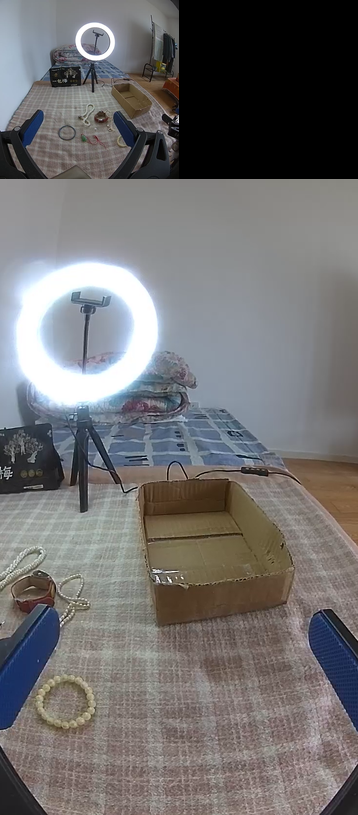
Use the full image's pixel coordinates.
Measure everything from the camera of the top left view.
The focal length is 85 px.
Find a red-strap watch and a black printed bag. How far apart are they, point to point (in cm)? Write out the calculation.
Red-strap watch: pixel (101, 118), depth ≈ 37.0 cm
Black printed bag: pixel (65, 78), depth ≈ 63.1 cm
Offset across the image ≈ 29.2 cm
Depth offset = 63.1 - 37.0 = 26.1 cm
Distance = sqrt(offset across the image^2 + depth offset^2) = sqrt(29.2^2 + 26.1^2) = 39.2 cm
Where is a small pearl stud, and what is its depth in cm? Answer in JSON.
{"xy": [95, 128], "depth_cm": 32.0}
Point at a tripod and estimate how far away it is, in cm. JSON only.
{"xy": [92, 78], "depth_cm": 58.7}
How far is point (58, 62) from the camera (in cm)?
125.4
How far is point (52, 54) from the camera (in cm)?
131.6
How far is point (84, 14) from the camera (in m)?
1.245
